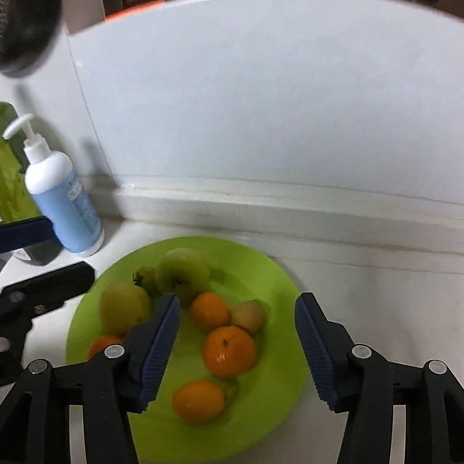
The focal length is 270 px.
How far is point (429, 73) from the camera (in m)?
0.16
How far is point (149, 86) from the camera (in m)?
0.23
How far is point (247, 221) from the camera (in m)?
0.30
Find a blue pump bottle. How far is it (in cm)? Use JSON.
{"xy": [64, 198], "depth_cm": 24.9}
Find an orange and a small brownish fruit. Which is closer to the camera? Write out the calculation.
Orange: at (198, 401), depth ≈ 15.8 cm
Small brownish fruit: at (249, 317), depth ≈ 20.7 cm
Compare the depths: 15.8 < 20.7
Closer: orange
